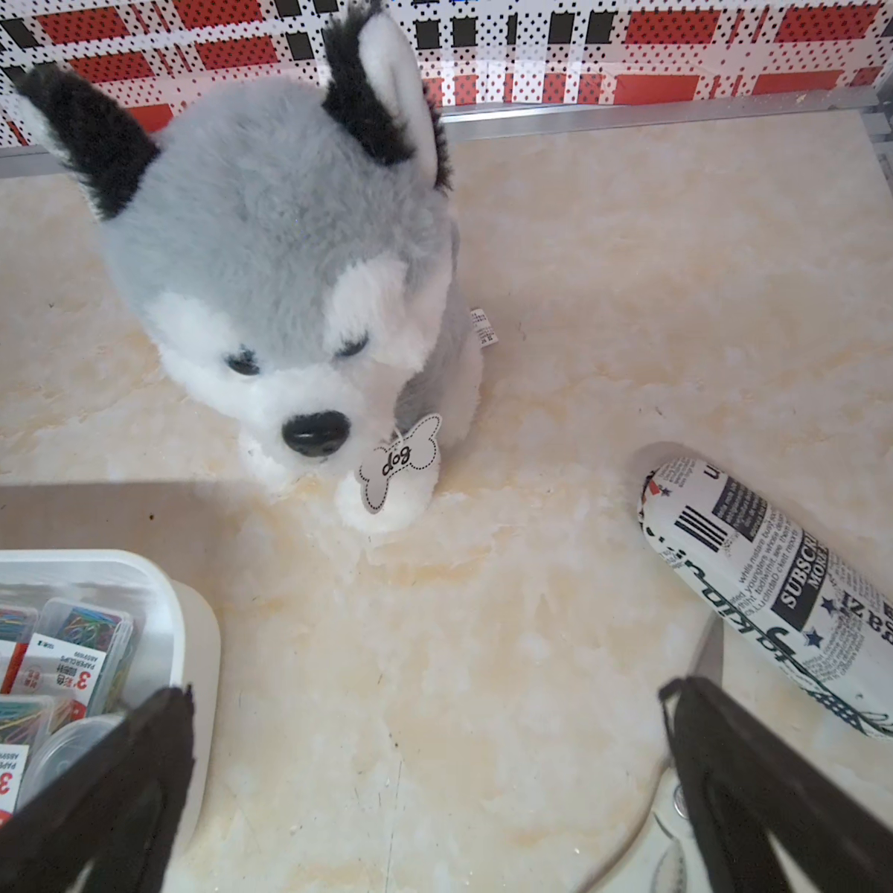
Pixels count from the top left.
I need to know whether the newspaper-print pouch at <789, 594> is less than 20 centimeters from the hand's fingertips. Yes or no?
No
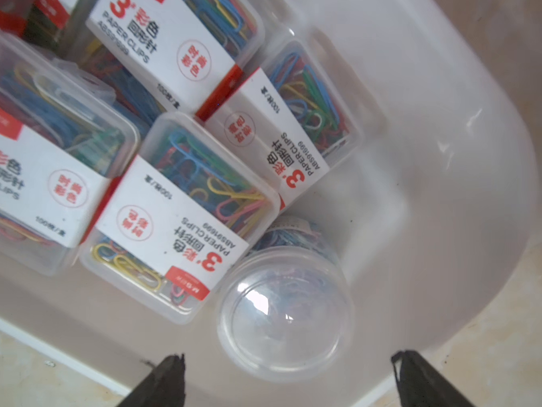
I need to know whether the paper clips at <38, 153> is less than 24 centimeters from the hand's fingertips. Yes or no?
Yes
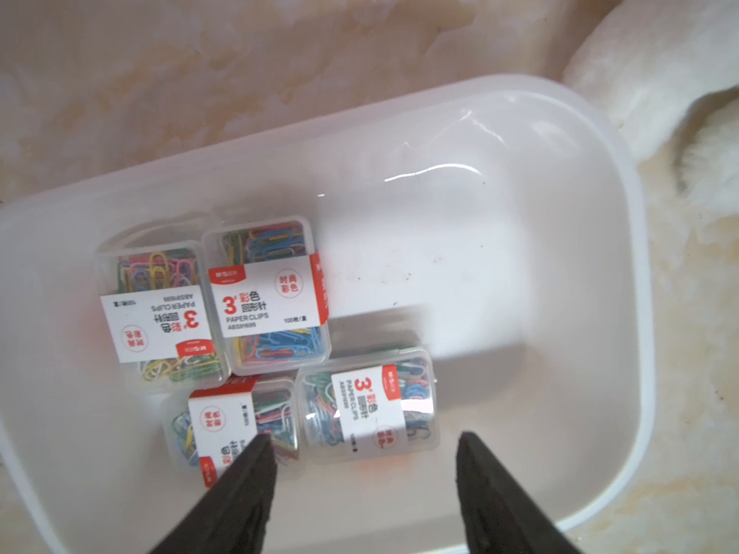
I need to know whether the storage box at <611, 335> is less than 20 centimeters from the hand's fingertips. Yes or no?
Yes
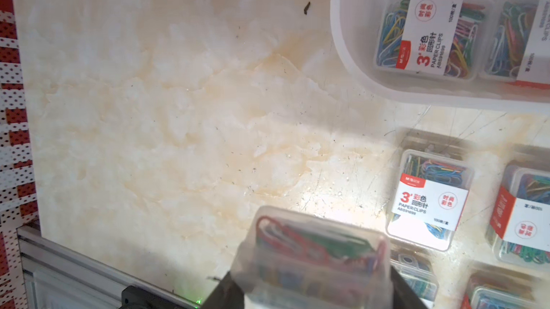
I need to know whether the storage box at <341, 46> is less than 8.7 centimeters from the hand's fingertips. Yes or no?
No
